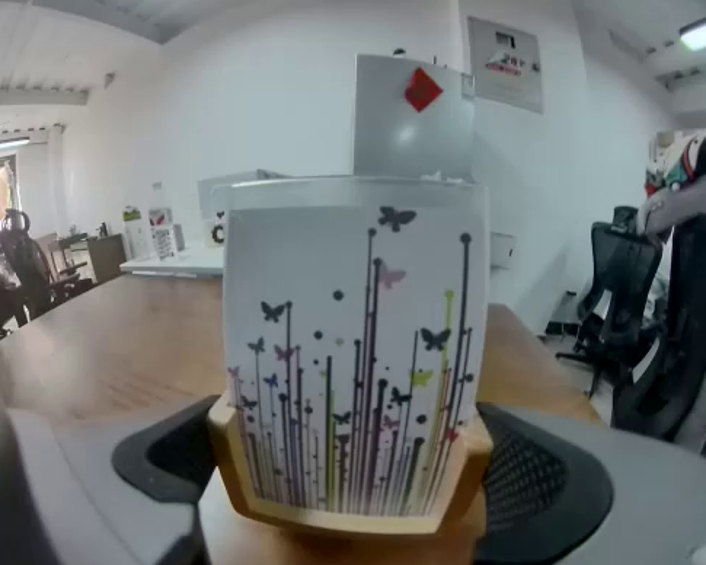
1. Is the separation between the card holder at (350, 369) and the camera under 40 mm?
no
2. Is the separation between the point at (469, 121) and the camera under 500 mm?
no
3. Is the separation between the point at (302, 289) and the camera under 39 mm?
no
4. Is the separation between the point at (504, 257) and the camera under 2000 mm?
yes
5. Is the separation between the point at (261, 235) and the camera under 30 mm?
no
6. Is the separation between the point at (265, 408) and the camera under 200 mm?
yes
